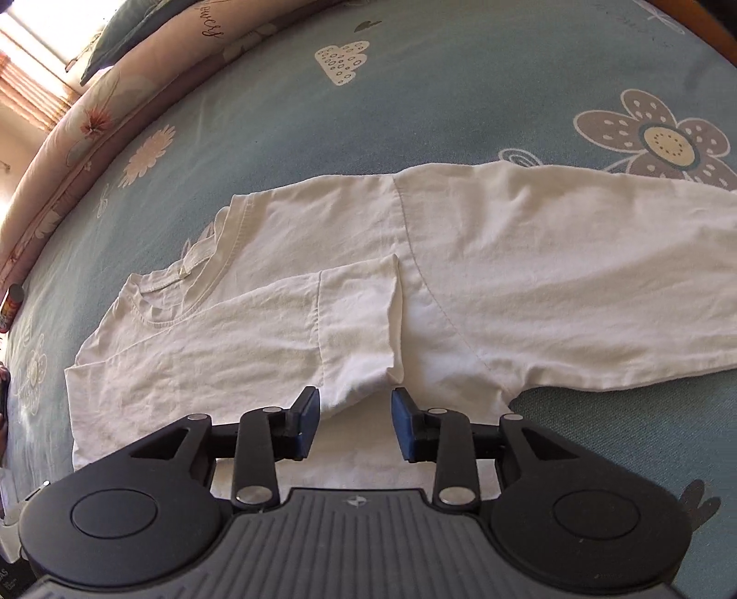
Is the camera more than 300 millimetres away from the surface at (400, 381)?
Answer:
No
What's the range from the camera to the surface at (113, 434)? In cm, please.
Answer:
26.8 centimetres
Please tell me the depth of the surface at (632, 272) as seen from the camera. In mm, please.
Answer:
147 millimetres
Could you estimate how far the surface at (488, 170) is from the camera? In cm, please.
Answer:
20.6 centimetres
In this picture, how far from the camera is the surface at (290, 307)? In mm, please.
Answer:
224 millimetres
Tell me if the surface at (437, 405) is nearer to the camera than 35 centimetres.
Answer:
Yes
